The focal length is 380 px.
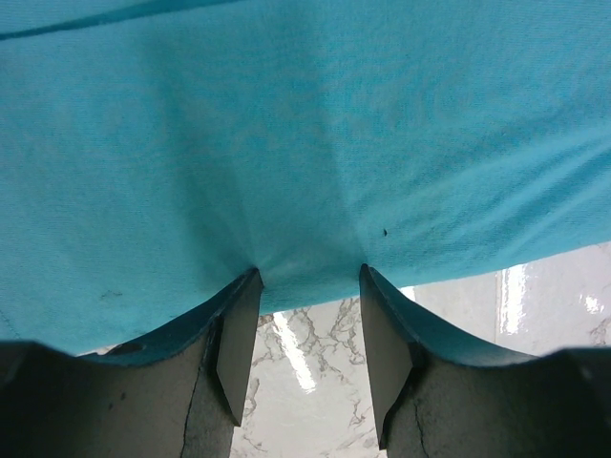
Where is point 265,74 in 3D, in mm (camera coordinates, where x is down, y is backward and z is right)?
(-46, -111, -13)

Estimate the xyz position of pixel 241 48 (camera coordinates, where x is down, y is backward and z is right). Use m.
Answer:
(-0.052, -0.106, -0.020)

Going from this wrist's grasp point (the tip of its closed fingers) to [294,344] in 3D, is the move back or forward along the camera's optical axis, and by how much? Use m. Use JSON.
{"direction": "forward", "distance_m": 0.029}

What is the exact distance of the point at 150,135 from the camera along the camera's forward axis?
11.6 centimetres

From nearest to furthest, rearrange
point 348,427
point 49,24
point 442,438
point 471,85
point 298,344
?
1. point 442,438
2. point 49,24
3. point 471,85
4. point 298,344
5. point 348,427

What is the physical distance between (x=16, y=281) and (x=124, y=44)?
0.099 m

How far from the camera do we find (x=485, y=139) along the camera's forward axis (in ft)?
0.426

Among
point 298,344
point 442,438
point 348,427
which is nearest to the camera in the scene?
point 442,438

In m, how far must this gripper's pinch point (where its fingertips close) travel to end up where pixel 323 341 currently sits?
0.046

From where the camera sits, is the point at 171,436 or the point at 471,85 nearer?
the point at 171,436

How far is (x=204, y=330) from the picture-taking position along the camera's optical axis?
8.5cm

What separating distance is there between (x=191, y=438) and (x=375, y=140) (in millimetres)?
99

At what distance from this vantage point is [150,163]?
0.120 meters

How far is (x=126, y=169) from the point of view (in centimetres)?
12.0

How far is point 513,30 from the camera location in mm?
112

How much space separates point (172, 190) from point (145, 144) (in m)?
0.017

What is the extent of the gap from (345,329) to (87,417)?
14.2cm

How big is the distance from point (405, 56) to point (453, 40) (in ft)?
0.050

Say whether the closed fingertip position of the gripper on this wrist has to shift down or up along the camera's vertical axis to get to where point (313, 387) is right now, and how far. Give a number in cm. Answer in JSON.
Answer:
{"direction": "down", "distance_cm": 6.5}

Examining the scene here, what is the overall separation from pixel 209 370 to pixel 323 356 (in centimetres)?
11.3

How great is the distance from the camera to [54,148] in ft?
0.373

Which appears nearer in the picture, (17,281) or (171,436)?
(171,436)

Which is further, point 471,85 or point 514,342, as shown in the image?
point 514,342

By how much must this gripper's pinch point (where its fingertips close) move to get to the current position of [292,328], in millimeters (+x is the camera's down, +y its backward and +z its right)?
(26, -22, -7)

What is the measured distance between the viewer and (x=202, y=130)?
0.117 meters

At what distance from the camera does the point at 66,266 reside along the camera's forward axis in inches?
5.39

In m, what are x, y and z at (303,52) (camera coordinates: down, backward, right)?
(-0.052, -0.109, -0.002)
